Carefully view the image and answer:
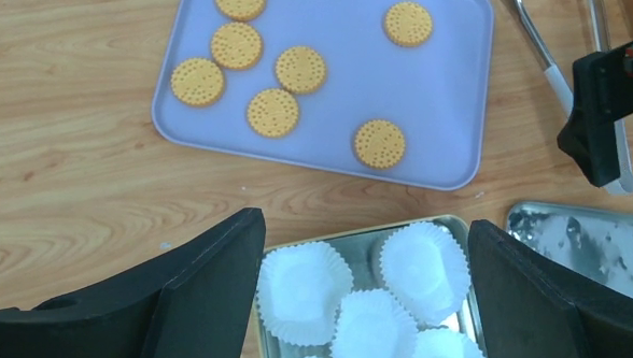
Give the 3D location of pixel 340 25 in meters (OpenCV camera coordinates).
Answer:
(0.025, -0.155, 0.464)

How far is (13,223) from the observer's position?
427 mm

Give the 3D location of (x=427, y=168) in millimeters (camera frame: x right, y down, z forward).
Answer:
(107, -10, 436)

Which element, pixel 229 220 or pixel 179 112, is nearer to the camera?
pixel 229 220

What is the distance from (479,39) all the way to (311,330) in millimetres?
329

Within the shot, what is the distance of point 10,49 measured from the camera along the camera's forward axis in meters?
0.458

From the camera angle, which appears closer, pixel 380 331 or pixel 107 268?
pixel 380 331

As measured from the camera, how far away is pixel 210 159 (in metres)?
0.439

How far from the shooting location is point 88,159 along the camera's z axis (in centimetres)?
43.8

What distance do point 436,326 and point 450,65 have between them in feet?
0.829

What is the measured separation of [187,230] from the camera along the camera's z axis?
42.7cm

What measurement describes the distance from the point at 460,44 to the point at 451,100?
2.46 inches

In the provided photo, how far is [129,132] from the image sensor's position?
443mm

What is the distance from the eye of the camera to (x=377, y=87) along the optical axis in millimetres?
451

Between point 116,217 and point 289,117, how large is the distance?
6.89 inches

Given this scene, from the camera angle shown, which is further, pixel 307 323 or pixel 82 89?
pixel 82 89

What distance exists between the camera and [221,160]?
440 mm

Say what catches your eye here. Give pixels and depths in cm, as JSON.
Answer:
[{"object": "counter", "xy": [31, 171], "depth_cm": 43.6}]
